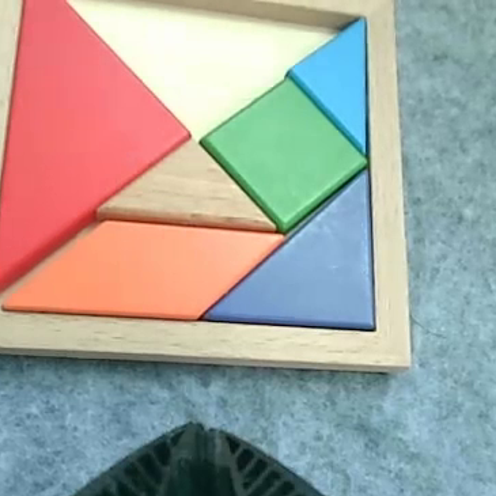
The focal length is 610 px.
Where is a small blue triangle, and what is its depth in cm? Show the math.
Position in the image: (330, 75)
Edge pixels: (301, 87), (366, 86)
Size in the image = √((366 - 301)² + (87 - 86)²) = 65 px
Real size ≈ 2.1 cm
Depth = focal length × real size / size in the image = 610 × 2.1 / 65 = 19.7 cm
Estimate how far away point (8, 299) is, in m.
0.157
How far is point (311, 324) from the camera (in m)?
0.169
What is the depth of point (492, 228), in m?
0.198
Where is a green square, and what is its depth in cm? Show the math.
Position in the image: (281, 150)
Edge pixels: (244, 109), (327, 199)
Size in the image = √((327 - 244)² + (199 - 109)²) = 122 px
Real size ≈ 3.6 cm
Depth = focal length × real size / size in the image = 610 × 3.6 / 122 = 18.0 cm
